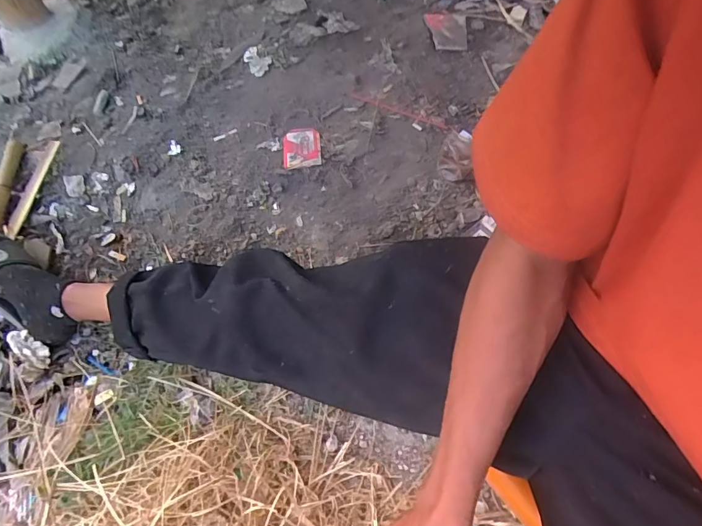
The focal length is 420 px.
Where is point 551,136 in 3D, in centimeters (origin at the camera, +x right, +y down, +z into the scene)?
(10.4, -6.6, 22.0)

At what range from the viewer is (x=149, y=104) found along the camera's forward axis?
1028mm

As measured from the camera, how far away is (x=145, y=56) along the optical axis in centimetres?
116.0

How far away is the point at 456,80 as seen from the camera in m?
0.931

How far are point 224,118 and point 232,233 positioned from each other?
0.324 m

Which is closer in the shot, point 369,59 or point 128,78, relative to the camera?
point 369,59

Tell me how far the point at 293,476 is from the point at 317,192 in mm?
497

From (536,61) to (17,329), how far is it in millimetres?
858

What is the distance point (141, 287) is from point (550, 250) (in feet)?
1.838

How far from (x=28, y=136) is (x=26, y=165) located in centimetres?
11.0

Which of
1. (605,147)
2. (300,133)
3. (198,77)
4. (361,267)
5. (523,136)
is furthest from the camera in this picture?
(198,77)

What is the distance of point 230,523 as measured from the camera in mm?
545

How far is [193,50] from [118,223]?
0.584 meters

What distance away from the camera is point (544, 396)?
32.6 cm

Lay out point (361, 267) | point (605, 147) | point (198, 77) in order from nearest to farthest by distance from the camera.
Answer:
point (605, 147) < point (361, 267) < point (198, 77)

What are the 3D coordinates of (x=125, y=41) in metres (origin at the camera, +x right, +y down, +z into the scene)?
(-0.672, -0.661, 1.262)

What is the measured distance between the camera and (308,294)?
459 mm

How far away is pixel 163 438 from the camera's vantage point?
61.9cm

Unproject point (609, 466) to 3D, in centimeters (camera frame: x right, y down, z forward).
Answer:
(18.2, 14.3, 29.8)

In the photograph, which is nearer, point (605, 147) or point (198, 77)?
point (605, 147)

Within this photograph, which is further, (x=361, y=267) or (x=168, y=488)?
(x=168, y=488)

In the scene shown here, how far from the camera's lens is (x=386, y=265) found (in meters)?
0.431

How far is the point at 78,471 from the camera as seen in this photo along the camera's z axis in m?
0.609
